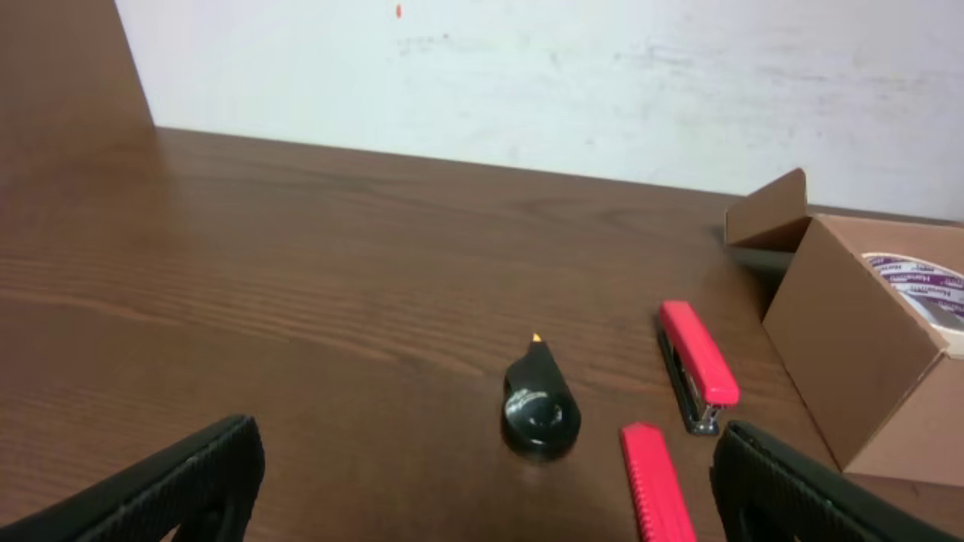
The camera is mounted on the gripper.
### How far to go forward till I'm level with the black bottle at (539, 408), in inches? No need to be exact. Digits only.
6

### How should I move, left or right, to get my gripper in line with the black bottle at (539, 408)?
right

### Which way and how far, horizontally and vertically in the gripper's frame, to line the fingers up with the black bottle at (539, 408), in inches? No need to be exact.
right by 1; down by 5

